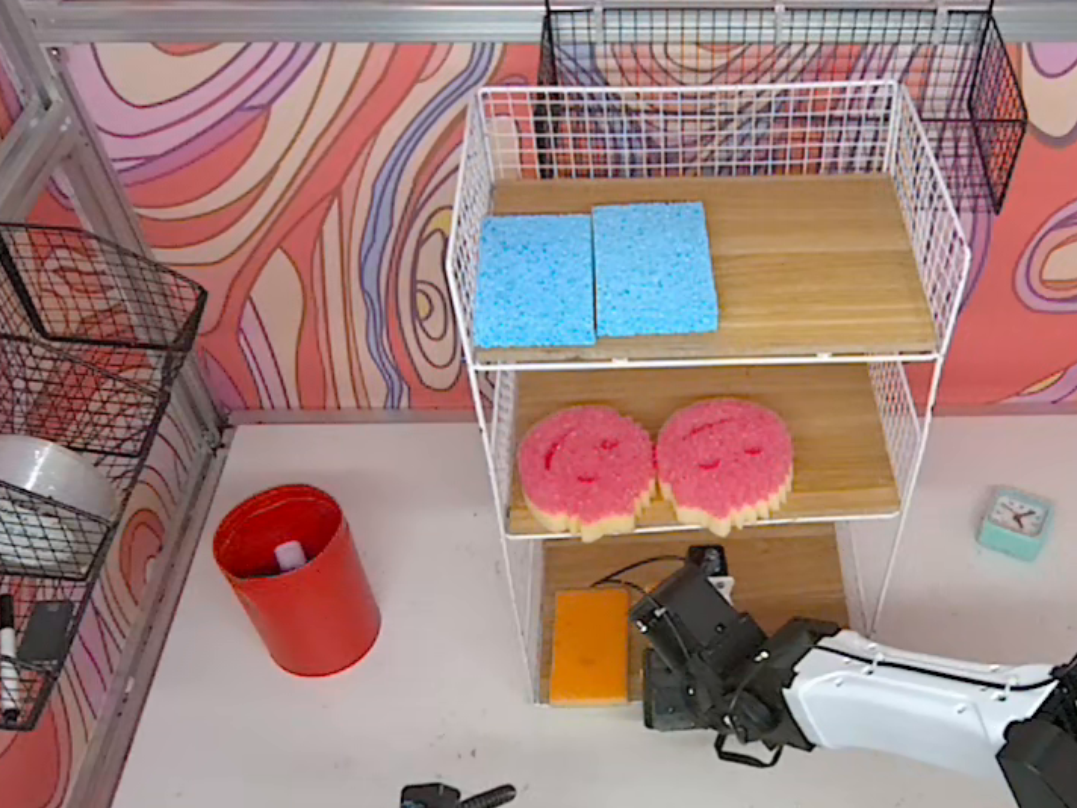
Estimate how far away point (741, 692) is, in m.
0.730
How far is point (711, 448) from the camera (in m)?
0.814
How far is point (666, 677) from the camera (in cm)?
89.1
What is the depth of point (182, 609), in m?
1.069
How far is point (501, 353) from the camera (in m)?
0.691
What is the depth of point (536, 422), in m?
0.831
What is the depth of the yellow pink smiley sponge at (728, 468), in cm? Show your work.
Real span ≈ 10.3 cm
Opposite edges: (657, 468), (799, 468)
Span in the image = 799 − 657 = 142 px
Focal length ≈ 1110 px
Depth = focal length × real span ÷ span in the image = 1110 × 10.3 ÷ 142 = 80.5 cm
